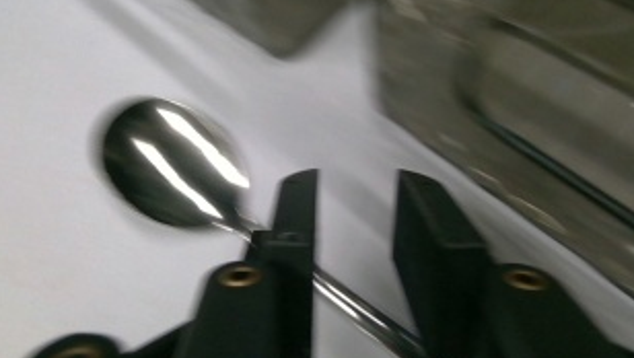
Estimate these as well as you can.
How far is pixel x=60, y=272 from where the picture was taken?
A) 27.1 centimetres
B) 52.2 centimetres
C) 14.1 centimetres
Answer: C) 14.1 centimetres
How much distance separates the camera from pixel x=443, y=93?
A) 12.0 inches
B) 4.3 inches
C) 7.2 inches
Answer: B) 4.3 inches
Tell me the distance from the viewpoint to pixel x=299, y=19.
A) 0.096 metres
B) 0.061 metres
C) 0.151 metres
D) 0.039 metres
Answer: C) 0.151 metres
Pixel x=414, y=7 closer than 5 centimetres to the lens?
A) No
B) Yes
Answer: A) No
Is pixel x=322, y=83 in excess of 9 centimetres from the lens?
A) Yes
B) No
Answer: A) Yes
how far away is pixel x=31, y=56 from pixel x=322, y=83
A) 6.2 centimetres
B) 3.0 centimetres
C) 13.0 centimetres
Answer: C) 13.0 centimetres
